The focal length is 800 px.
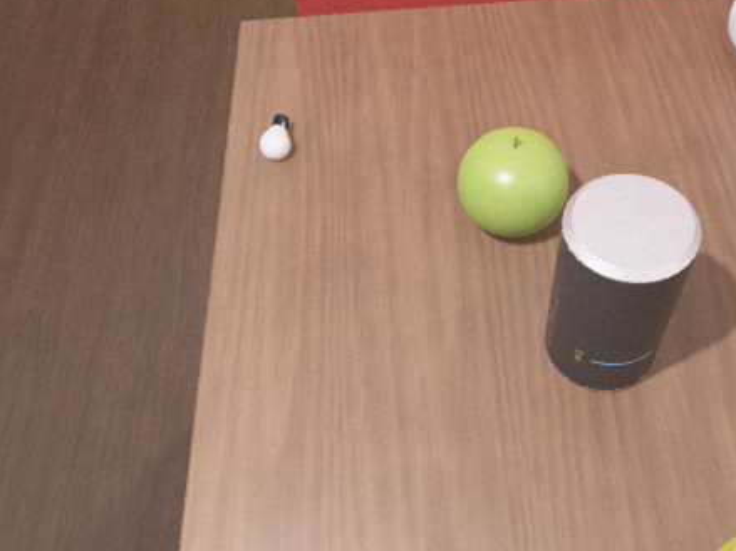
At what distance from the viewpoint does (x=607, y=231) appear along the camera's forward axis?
0.37m

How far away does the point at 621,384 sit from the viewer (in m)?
0.45

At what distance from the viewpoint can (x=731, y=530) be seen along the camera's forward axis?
1.336 feet

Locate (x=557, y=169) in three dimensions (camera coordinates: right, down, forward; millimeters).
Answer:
(117, -65, 486)

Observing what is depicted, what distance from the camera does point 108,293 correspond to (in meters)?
1.56

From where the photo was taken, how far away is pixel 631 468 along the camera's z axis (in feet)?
1.42

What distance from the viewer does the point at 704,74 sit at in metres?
0.59

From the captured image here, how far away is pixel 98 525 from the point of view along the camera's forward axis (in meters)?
1.31

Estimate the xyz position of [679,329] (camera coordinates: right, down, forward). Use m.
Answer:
(0.190, 0.033, 0.476)

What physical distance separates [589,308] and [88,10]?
6.473 ft

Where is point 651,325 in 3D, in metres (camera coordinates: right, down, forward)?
(0.144, 0.026, 0.398)

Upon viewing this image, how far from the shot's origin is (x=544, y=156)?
484 mm

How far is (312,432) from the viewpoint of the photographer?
0.47 m
